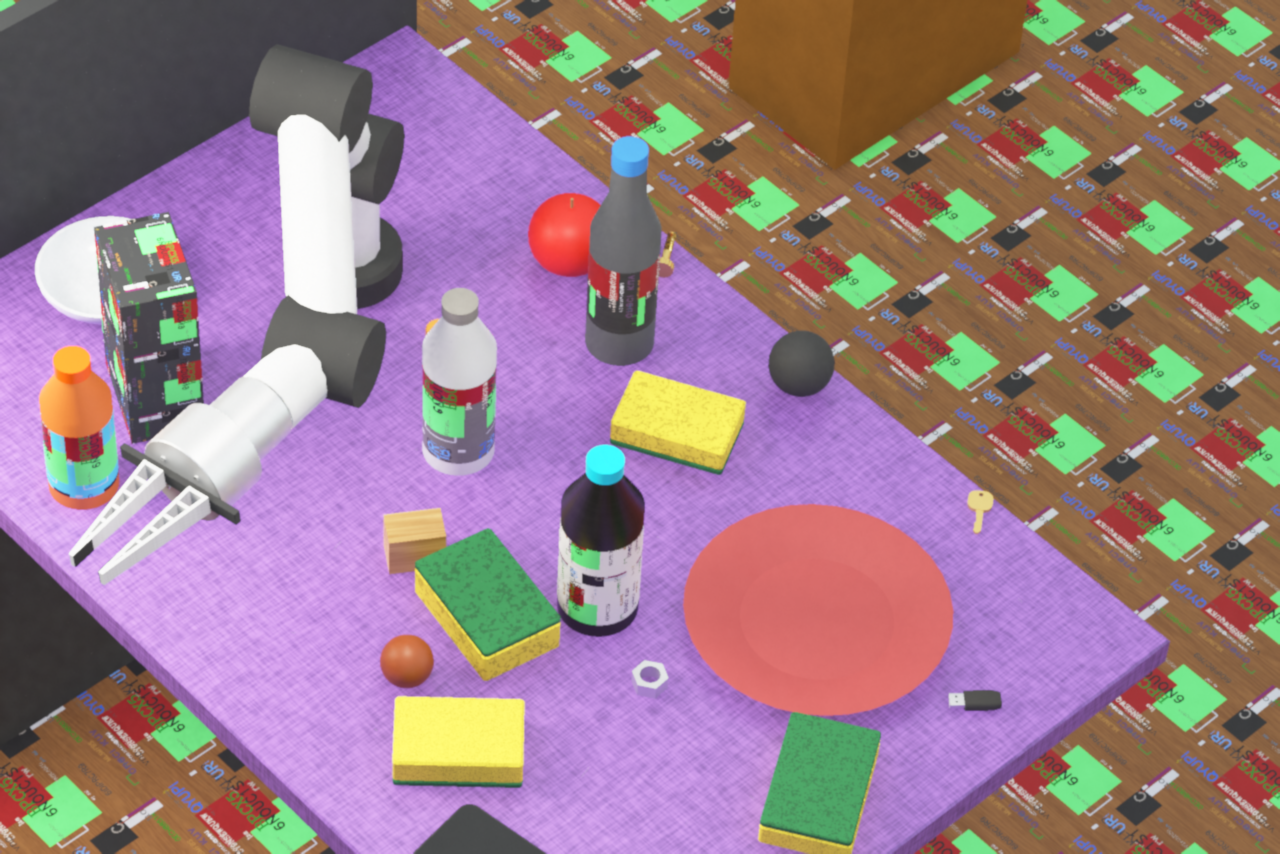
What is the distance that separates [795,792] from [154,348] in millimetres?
645

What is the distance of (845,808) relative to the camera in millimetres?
3023

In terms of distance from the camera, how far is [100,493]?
10.557 ft

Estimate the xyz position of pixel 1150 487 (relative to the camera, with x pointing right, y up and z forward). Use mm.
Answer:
(542, -64, 4155)

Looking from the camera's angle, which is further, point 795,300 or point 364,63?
point 795,300

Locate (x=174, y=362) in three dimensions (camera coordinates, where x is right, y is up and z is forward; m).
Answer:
(-0.383, 0.053, 3.217)

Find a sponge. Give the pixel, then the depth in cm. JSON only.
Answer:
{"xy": [677, 422], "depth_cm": 327.8}

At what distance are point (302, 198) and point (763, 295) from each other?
4.158 ft

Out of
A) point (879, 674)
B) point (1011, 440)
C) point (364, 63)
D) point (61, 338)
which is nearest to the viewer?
point (879, 674)

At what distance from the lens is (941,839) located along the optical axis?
3841 millimetres

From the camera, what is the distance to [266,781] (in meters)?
3.079

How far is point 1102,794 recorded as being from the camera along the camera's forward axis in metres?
3.885

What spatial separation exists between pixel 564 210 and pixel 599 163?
1066 mm

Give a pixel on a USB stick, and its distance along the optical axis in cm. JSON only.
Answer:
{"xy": [976, 700], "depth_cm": 312.2}

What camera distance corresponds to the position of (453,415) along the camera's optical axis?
10.535 ft

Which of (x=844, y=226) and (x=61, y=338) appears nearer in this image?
(x=61, y=338)

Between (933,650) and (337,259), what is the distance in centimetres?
57.1

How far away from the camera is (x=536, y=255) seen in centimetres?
339.7

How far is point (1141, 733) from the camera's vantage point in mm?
3937
